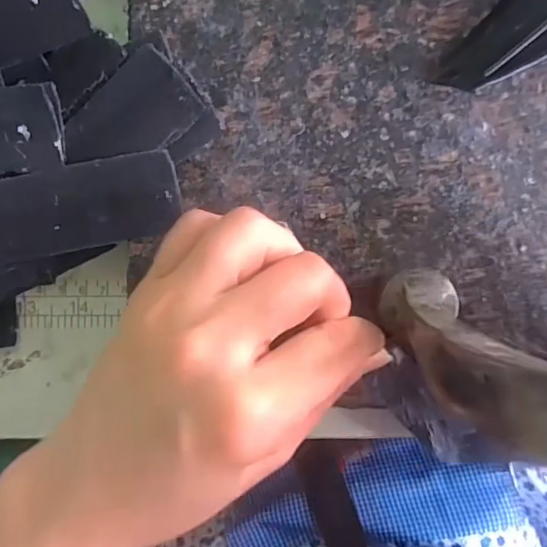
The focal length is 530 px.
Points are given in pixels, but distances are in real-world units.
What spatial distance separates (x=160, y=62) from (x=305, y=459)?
10.04 inches

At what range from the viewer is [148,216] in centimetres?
21.6

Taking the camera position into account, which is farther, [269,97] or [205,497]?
[269,97]

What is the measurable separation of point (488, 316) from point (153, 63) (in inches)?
6.83

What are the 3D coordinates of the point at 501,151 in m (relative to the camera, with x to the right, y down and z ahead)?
(0.095, -0.053, 0.227)

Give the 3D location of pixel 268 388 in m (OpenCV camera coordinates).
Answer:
(-0.002, 0.033, 0.158)

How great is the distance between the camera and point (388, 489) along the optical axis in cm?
34.0

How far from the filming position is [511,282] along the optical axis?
23.4 cm

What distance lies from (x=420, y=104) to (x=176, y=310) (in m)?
0.137

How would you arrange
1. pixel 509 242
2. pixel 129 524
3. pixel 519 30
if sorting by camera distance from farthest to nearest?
pixel 509 242 → pixel 519 30 → pixel 129 524

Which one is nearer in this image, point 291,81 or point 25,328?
point 291,81

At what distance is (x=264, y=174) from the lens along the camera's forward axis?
22.2cm

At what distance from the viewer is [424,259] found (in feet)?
0.754

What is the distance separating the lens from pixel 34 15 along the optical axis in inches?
7.37

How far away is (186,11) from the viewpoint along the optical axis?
21.1 centimetres

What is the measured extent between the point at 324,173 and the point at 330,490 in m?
0.206

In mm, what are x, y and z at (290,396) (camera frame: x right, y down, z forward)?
(4, 36, 163)

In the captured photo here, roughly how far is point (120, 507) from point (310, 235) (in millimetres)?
124

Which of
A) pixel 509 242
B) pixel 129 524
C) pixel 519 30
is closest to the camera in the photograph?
pixel 129 524

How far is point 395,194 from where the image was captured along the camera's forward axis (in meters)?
0.227

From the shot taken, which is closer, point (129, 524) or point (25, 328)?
point (129, 524)

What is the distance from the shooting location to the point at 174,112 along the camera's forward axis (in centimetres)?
20.4

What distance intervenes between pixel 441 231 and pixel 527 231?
0.117ft
